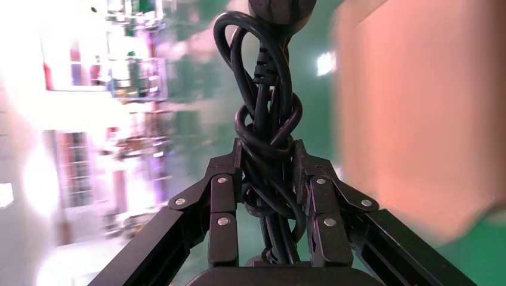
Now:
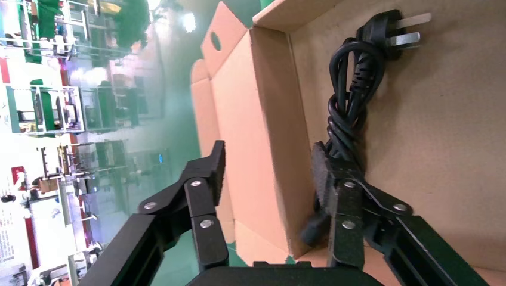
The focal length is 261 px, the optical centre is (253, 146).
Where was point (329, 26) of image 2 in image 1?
out of view
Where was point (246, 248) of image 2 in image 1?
hidden
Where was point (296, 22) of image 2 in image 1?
out of view
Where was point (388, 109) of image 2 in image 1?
out of view
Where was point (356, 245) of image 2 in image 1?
on the gripper
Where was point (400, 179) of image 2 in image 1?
out of view
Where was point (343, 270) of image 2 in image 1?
on the gripper
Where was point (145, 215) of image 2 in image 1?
on the gripper
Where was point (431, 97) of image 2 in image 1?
out of view
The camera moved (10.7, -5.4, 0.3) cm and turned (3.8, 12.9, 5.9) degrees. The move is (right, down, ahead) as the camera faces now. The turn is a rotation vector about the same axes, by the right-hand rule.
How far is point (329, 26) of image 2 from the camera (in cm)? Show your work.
Same point in image 1: out of view, so can't triangulate
Depth ≈ 23.8 cm
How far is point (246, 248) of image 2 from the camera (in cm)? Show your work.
Same point in image 1: hidden, so can't triangulate
Depth ≈ 34.9 cm
